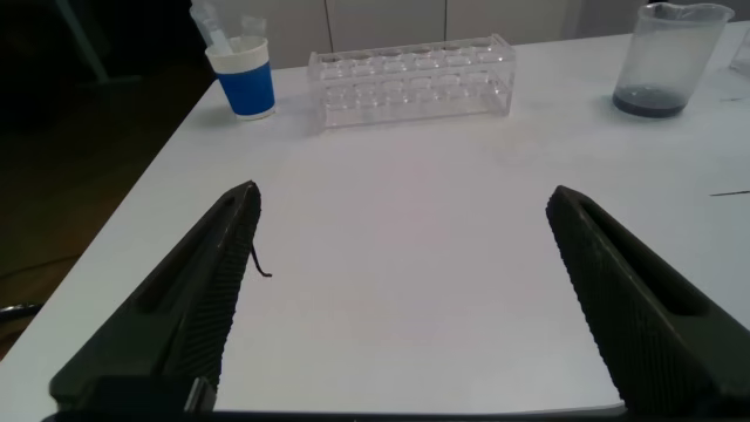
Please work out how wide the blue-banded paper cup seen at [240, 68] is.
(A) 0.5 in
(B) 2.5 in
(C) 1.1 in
(B)
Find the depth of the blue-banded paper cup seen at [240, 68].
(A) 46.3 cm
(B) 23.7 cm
(A)
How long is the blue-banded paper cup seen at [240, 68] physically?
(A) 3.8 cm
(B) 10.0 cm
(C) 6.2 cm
(B)
